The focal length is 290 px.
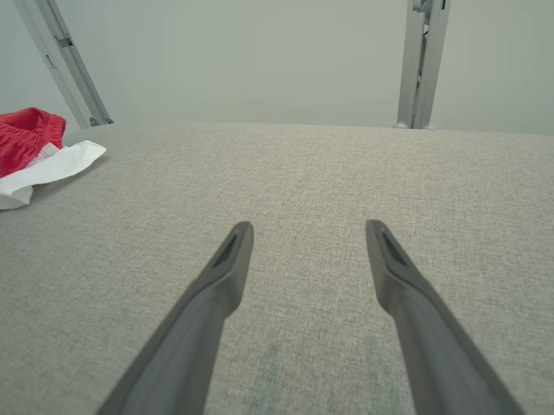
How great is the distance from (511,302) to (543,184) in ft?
0.42

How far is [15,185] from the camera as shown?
11.14 inches

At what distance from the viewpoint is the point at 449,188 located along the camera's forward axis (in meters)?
0.21

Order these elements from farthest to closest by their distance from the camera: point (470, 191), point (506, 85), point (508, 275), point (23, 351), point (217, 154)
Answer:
1. point (506, 85)
2. point (217, 154)
3. point (470, 191)
4. point (23, 351)
5. point (508, 275)

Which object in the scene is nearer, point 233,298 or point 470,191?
point 233,298

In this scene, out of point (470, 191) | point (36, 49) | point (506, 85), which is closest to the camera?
point (470, 191)

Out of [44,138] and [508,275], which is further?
[44,138]

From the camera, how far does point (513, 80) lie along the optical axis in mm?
512

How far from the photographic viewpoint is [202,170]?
0.29 meters

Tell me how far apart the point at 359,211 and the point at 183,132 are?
301 mm

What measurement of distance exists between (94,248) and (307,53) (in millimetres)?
608

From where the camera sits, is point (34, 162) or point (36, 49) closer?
point (34, 162)

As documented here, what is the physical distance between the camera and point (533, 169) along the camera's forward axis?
8.73 inches

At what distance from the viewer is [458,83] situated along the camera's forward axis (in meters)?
0.56

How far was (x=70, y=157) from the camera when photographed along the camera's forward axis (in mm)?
338

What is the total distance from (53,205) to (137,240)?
5.16 inches

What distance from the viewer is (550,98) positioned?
0.50m

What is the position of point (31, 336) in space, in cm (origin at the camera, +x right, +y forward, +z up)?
(-14.5, 17.3, -7.6)

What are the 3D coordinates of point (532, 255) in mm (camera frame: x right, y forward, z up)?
(150, 154, -28)

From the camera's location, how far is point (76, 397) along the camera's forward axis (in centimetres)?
14.1

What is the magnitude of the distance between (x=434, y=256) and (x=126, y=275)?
0.20 metres

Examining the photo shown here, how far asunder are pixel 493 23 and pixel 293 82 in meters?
0.42

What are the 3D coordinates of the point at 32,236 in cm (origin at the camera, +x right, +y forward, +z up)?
(-20.8, 25.2, -2.4)
